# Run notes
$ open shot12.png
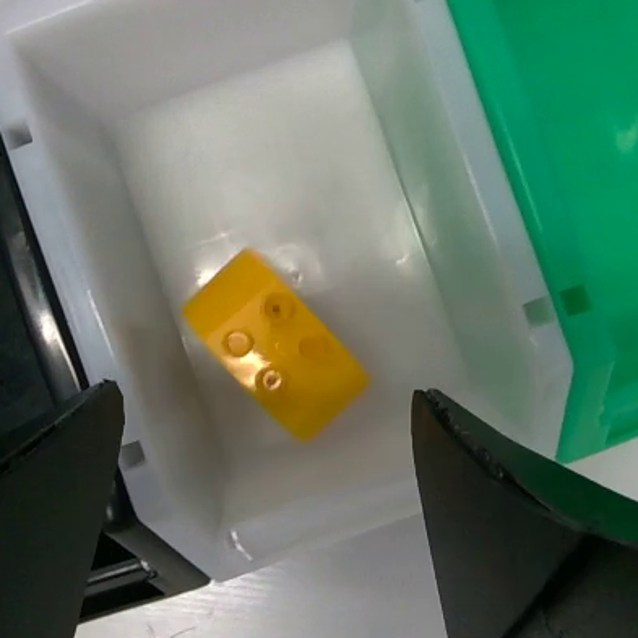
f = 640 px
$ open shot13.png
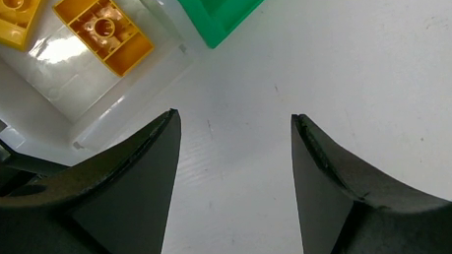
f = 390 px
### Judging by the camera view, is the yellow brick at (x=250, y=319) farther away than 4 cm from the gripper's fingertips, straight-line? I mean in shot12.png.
Yep

